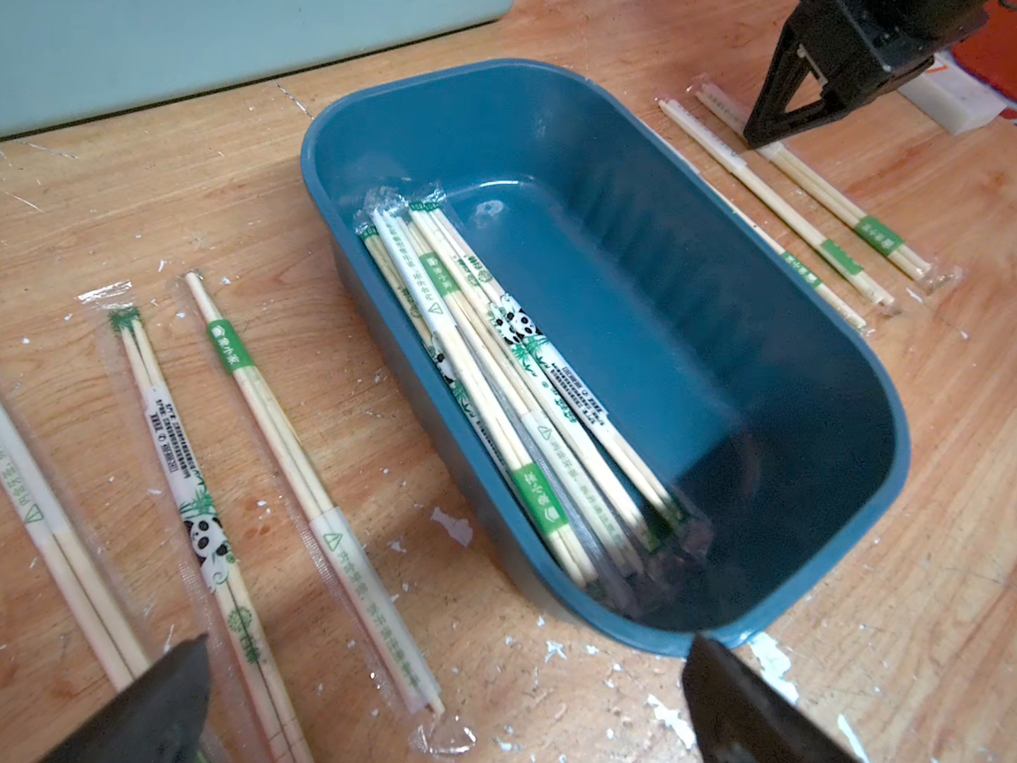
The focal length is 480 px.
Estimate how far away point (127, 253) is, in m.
0.237
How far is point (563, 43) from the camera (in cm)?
37.8
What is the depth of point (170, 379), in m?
0.210
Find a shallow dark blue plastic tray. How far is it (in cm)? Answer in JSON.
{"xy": [743, 389], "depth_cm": 23.0}
